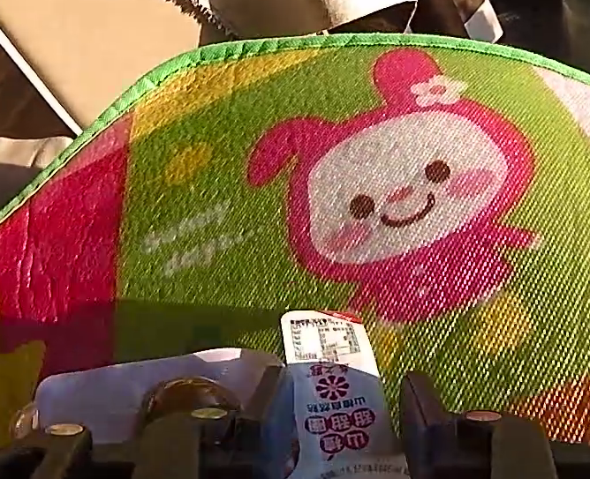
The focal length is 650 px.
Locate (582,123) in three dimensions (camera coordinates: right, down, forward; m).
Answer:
(0.105, -0.043, 0.225)

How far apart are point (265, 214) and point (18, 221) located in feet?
0.555

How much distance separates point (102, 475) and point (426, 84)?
20.9 centimetres

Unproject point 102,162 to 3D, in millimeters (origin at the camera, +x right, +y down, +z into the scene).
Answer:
(-99, -39, 328)

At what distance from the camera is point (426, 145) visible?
22.9 cm

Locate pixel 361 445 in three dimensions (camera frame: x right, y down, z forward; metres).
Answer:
(0.015, 0.048, 0.149)

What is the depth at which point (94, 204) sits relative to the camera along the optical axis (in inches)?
12.16

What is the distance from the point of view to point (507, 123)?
0.744 ft

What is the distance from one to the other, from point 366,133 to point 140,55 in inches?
12.85

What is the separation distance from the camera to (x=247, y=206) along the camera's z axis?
0.808ft

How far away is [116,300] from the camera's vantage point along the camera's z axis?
0.255m

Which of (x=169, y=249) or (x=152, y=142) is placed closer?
(x=169, y=249)

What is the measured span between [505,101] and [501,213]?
0.198 feet

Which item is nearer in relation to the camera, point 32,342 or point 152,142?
point 32,342

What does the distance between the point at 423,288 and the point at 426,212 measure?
30mm

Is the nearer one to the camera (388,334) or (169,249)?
(388,334)

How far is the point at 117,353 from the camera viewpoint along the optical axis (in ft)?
0.771

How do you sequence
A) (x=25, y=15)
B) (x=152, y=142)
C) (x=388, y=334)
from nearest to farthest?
(x=388, y=334)
(x=152, y=142)
(x=25, y=15)

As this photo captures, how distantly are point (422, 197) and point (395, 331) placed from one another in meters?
0.051

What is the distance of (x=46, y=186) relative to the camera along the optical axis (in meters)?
0.342

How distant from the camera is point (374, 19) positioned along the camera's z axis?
1.464 ft

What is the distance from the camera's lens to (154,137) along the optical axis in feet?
1.044

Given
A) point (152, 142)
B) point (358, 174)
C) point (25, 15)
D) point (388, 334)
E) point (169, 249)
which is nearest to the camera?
point (388, 334)
